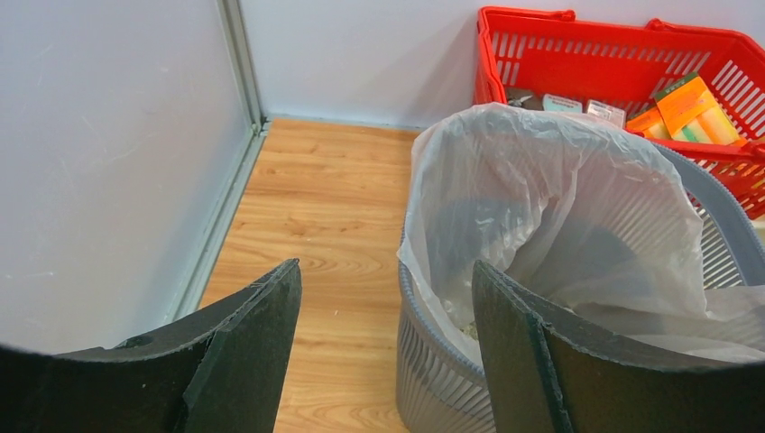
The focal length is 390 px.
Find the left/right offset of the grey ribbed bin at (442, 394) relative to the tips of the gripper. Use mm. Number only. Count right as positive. 40
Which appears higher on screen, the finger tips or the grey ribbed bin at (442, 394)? the finger tips
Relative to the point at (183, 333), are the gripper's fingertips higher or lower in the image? higher
